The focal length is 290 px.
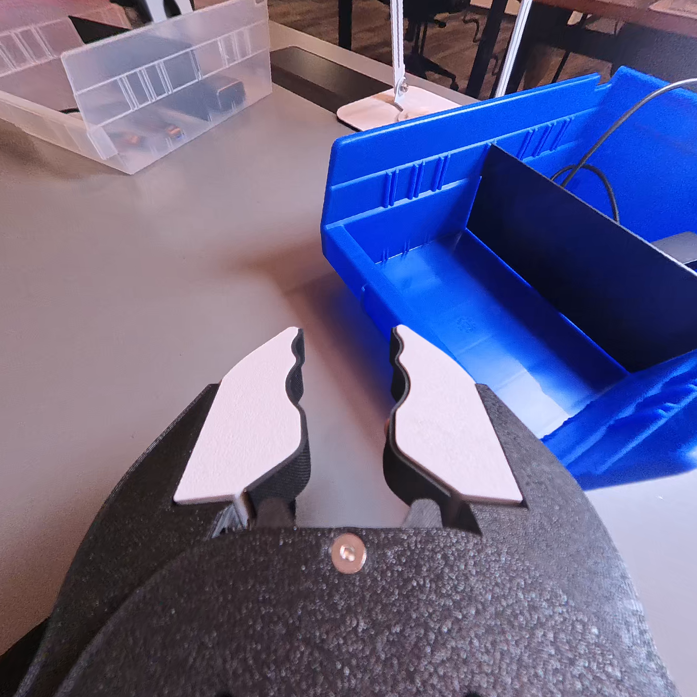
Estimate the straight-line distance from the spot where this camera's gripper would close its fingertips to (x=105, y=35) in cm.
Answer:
54.1

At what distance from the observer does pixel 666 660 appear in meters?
0.138

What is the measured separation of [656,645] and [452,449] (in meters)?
0.182

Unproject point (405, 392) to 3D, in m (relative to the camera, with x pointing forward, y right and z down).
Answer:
(0.091, 0.018, 0.014)

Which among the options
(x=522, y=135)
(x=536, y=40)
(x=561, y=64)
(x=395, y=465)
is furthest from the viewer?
(x=561, y=64)

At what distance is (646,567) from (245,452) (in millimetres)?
222

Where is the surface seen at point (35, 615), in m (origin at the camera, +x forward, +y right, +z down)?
(0.140, -0.150, 0.128)

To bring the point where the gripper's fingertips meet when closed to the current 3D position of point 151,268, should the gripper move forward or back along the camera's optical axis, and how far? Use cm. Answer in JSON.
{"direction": "forward", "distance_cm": 11.3}

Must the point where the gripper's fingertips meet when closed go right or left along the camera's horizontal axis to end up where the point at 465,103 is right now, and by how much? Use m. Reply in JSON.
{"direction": "right", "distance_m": 0.178}

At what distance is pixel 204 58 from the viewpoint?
0.334m

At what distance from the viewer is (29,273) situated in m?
0.250

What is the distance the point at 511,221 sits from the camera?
0.794 ft

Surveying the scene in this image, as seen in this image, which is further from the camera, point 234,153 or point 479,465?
point 234,153

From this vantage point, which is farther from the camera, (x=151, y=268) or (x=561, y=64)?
(x=561, y=64)

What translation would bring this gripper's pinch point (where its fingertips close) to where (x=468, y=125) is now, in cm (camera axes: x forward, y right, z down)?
(6.5, 8.6, -15.1)

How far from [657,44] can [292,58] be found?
4.213 ft

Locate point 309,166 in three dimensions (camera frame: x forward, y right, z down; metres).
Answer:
(0.345, -0.047, -0.215)

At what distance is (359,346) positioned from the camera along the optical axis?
0.222m

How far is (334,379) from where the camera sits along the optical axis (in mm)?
208

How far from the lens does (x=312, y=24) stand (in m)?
3.070

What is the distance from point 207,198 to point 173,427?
1.023 ft

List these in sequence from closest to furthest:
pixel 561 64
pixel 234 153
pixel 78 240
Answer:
pixel 78 240
pixel 234 153
pixel 561 64

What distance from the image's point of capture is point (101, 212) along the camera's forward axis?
0.965 feet

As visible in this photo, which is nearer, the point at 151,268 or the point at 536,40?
the point at 151,268

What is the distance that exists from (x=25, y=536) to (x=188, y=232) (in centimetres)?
24.6

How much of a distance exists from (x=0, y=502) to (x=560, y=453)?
0.981 ft

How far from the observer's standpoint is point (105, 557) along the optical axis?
52mm
